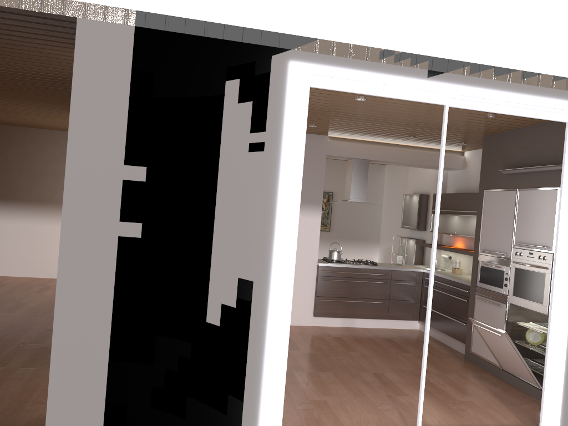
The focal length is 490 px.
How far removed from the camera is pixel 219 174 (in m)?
3.22

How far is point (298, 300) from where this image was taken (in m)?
6.92

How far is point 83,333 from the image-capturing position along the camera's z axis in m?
3.08

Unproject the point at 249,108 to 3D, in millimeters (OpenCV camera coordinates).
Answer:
(-229, -688, 3252)

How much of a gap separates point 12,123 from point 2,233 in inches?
77.4

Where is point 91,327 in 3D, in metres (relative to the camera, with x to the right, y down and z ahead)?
(-1.21, 0.72, 3.09)

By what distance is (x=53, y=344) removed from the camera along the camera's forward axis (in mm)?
3049

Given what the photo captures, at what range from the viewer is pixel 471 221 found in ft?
21.5

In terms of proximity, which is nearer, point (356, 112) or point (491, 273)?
point (356, 112)

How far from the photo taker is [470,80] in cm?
357

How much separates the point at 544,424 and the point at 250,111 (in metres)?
3.29

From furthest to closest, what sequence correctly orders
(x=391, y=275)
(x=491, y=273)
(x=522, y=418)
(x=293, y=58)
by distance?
(x=391, y=275)
(x=491, y=273)
(x=522, y=418)
(x=293, y=58)

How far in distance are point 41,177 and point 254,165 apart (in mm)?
7052

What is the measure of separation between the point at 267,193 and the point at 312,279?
3.84m

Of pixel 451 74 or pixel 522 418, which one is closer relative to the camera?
pixel 451 74

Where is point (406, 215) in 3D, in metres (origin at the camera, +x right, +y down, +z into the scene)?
(2.10, 0.04, 8.45)

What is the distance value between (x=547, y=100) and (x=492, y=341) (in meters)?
2.54

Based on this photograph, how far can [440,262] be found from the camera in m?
7.83

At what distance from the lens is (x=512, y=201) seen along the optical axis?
5.32 meters

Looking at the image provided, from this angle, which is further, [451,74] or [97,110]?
[451,74]

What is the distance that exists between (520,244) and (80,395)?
436 centimetres

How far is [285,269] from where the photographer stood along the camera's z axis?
11.0 feet

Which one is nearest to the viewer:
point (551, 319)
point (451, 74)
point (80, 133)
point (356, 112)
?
point (80, 133)
